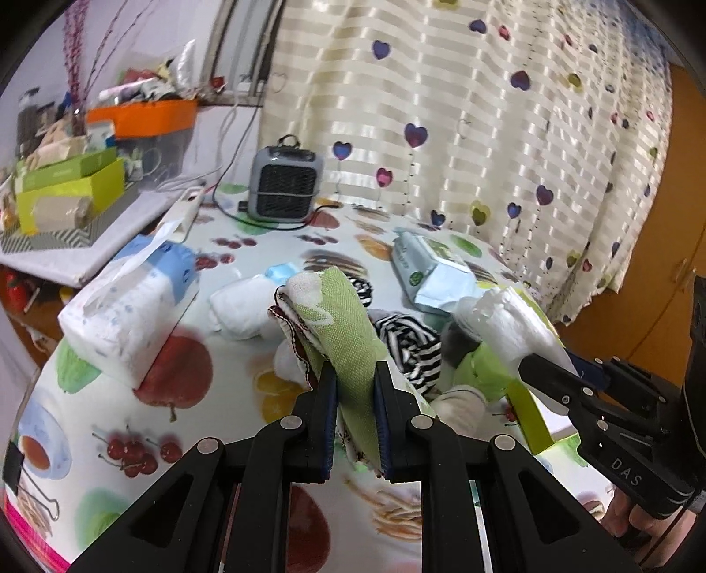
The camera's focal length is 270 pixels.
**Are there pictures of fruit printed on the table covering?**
Yes, there are.

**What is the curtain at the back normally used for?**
It is normally used to cover a window and block light or give privacy.

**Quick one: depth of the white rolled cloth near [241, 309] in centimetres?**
21.7 cm

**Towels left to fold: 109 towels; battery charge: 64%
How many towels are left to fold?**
There are 109 towels left to fold.

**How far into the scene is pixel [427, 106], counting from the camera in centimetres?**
51.6 cm

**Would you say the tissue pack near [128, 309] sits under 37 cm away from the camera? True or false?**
True

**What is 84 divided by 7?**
It is 12.

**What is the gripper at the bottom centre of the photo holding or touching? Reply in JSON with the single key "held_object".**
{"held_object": "green and white cloth"}

